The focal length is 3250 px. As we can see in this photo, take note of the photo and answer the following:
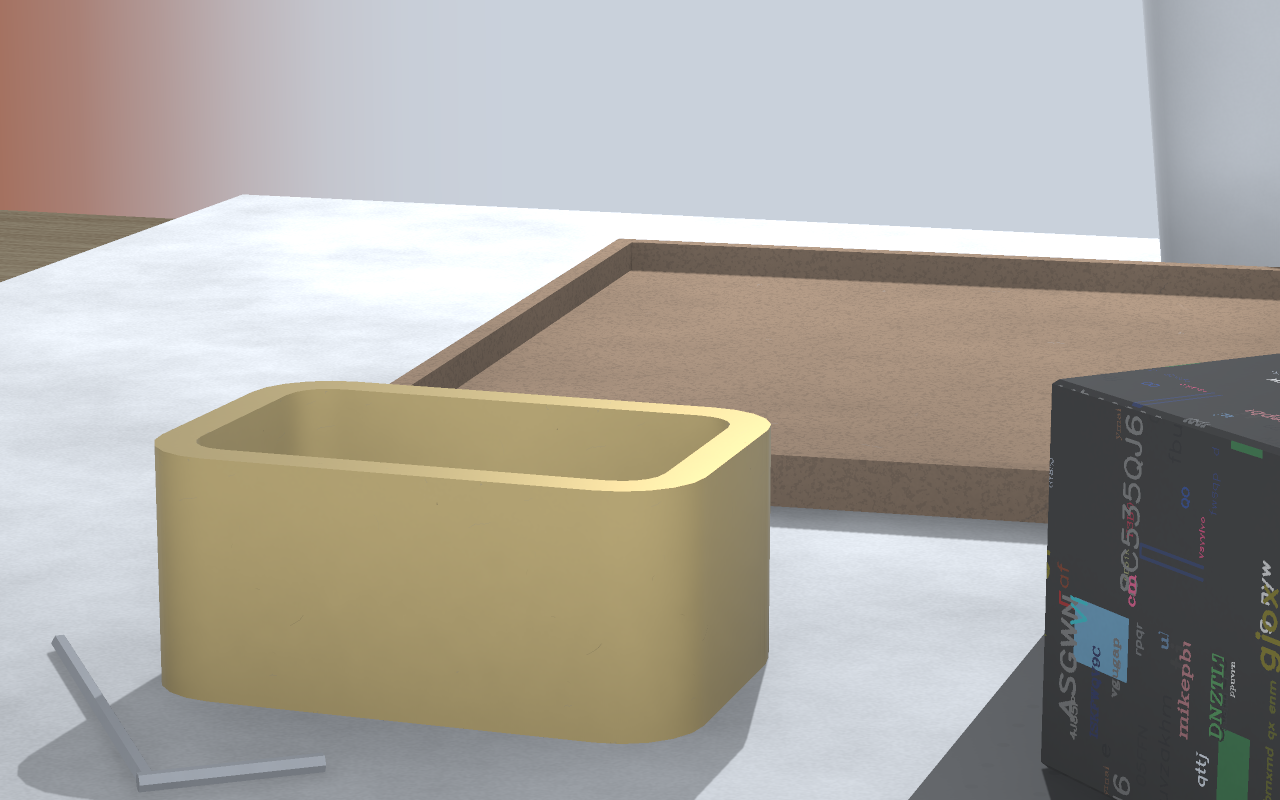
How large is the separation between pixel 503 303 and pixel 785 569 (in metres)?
0.288

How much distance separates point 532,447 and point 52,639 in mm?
93

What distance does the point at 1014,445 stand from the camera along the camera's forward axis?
714mm

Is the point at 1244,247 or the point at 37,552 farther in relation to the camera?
the point at 1244,247

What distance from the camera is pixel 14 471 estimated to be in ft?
2.326

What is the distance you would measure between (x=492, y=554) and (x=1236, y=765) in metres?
0.128

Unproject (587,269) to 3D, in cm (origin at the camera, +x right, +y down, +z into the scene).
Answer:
(-1.4, -3.5, 88.4)

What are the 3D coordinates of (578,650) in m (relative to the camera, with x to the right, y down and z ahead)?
(-0.010, 0.040, 0.525)

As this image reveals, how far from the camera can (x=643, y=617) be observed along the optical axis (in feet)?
1.713

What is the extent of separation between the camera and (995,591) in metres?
0.616

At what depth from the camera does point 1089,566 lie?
49.3 cm

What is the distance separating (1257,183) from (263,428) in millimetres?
412

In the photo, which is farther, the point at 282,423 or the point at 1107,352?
the point at 1107,352

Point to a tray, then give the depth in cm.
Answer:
[466, 558], 52.7 cm

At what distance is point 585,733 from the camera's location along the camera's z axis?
1.729 feet

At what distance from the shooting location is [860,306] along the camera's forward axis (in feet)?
2.871

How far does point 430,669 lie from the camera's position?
534 mm

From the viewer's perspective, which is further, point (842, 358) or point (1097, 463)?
point (842, 358)
